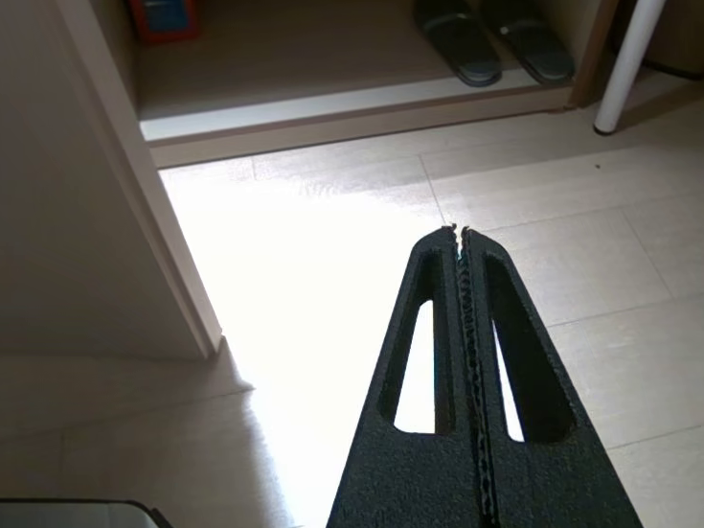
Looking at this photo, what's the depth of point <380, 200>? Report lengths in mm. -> Depth: 1060 millimeters.
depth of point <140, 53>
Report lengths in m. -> It's roughly 1.196 meters from the lens.
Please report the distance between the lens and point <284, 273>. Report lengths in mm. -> Estimated at 976 millimeters.
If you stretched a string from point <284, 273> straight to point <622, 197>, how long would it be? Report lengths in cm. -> 59.4 centimeters
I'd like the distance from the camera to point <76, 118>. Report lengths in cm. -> It's about 53.9 centimeters away.
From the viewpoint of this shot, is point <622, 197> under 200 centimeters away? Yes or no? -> Yes.
